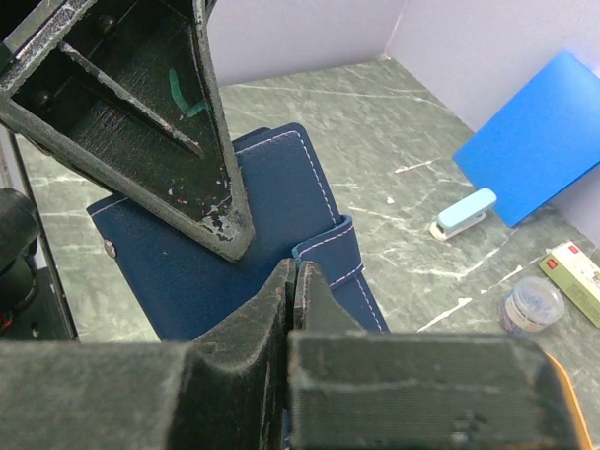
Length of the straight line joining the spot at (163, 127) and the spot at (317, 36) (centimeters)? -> ~73.1 centimeters
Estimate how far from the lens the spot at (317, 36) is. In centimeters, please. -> ~78.6 centimeters
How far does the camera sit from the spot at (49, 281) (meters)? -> ~0.458 meters
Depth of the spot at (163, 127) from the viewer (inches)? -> ~5.2 inches
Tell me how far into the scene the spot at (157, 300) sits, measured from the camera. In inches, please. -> ~5.6 inches
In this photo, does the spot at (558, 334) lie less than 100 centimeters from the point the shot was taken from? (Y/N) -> Y
